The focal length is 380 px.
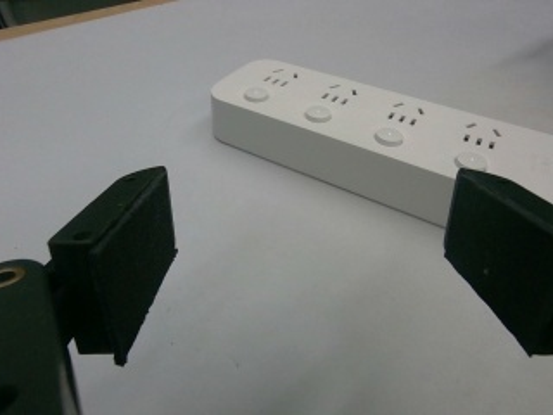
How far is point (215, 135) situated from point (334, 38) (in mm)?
211

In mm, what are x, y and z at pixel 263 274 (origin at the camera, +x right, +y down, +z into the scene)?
(-6, 31, 174)

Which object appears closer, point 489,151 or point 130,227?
point 130,227

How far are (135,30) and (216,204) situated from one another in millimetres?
296

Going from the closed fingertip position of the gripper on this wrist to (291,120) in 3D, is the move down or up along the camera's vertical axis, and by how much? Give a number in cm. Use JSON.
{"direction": "up", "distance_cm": 5.1}

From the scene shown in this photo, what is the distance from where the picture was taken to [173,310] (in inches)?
6.30

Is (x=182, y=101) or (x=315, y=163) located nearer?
(x=315, y=163)

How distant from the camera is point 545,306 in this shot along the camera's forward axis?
0.072 m

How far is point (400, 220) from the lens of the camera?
198 millimetres

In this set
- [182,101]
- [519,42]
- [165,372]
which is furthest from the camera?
[519,42]

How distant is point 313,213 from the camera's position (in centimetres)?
20.2

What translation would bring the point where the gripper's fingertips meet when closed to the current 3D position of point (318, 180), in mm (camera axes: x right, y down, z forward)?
(13, -18, 110)

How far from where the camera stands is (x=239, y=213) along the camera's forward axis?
202 millimetres

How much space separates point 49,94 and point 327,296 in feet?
0.910

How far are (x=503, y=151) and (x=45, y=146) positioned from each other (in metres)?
0.276

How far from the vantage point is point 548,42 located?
15.06 inches

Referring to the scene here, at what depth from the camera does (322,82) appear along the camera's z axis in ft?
0.800

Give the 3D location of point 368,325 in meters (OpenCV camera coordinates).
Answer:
(0.038, 0.049, 0.154)

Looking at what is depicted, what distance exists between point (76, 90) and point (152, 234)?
0.875 feet

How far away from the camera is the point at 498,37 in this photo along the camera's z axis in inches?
15.39

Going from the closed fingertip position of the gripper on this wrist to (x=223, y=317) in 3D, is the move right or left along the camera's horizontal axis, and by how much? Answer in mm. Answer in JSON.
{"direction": "left", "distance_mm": 34}

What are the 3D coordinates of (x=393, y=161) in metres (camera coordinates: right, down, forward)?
(0.058, -0.023, 0.187)

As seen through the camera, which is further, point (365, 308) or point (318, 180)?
point (318, 180)

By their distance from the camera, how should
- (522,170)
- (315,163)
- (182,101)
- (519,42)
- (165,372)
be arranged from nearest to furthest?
(165,372)
(522,170)
(315,163)
(182,101)
(519,42)

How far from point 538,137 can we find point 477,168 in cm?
5.3

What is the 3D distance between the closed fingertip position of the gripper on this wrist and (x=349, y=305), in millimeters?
67

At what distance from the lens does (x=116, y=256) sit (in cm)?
7.7
